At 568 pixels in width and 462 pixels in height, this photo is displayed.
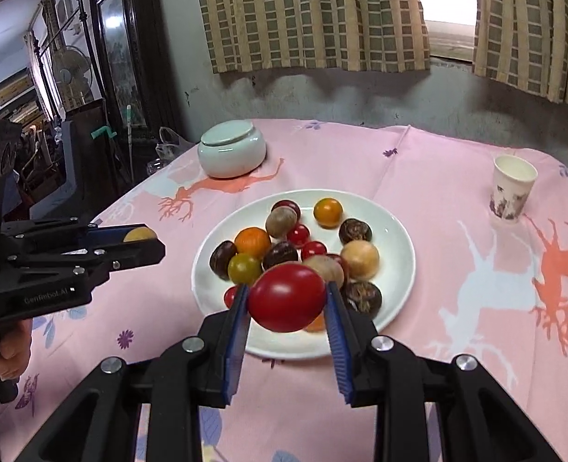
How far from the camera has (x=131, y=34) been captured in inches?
40.58

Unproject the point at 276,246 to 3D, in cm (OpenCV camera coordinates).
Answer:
(-0.8, 1.7, 31.3)

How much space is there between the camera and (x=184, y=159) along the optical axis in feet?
2.056

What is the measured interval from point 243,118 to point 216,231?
3.606ft

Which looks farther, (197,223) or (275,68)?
(275,68)

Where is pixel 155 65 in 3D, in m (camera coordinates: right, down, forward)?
(-0.674, -0.849, 1.184)

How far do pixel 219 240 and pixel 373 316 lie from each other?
8.62 inches

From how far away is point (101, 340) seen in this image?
0.961 ft

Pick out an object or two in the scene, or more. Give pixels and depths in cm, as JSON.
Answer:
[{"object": "paper cup", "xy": [513, 188], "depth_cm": 28.2}, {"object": "red tomato", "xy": [287, 297], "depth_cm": 10.6}, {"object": "white plate", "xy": [394, 231], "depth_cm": 32.6}, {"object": "pale green lidded jar", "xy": [231, 150], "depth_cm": 50.3}]

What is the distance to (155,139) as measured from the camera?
137.9 cm

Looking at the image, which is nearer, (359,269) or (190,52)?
(359,269)

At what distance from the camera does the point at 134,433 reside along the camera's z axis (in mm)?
56

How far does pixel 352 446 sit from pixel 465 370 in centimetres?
18.5

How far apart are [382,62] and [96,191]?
75.86 inches

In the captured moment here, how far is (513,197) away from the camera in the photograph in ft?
0.951

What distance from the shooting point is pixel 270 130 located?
670mm

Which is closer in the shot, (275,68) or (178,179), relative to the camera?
(178,179)

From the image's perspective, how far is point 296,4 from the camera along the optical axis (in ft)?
2.547
